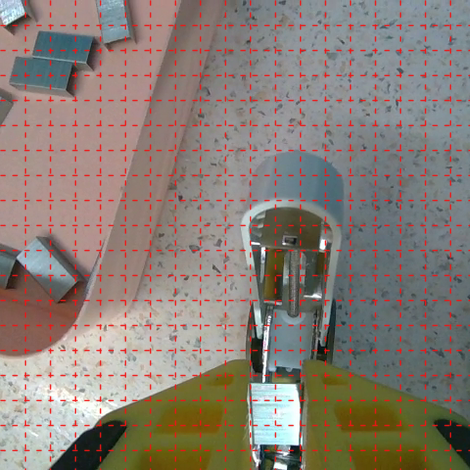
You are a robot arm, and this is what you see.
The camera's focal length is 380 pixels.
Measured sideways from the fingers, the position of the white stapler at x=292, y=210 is 0.003 m to the right.
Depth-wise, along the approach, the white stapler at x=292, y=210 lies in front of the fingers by 0.009 m.
